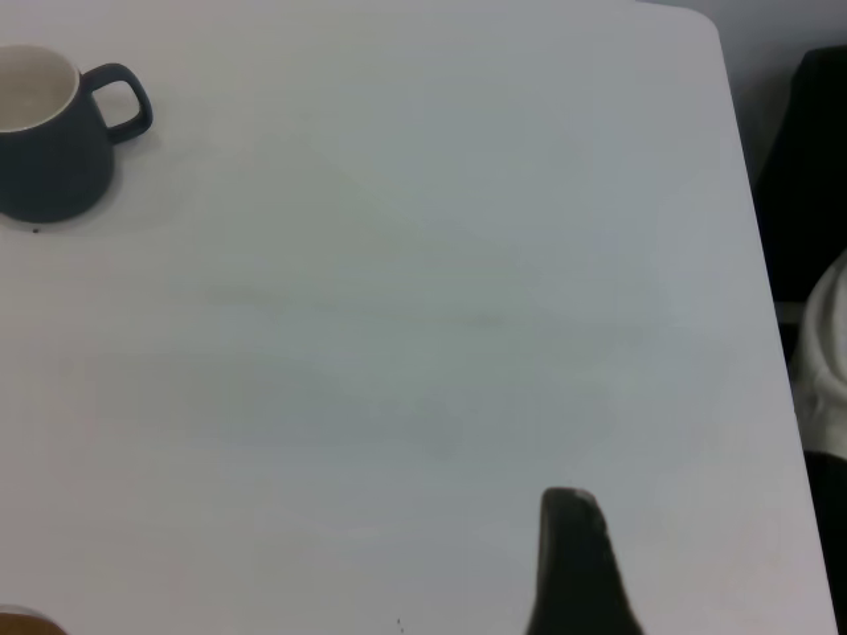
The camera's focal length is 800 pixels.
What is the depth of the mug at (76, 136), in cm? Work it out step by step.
Physical size: about 9.7 cm
Opposite edges: (76, 68), (76, 214)
Size in pixels = 214 - 68 = 146 px
Depth = focal length * physical size / size in pixels = 800 * 9.7 / 146 = 53.2 cm
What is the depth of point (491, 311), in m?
0.54
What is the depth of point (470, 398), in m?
0.50
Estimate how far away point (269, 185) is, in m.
0.57
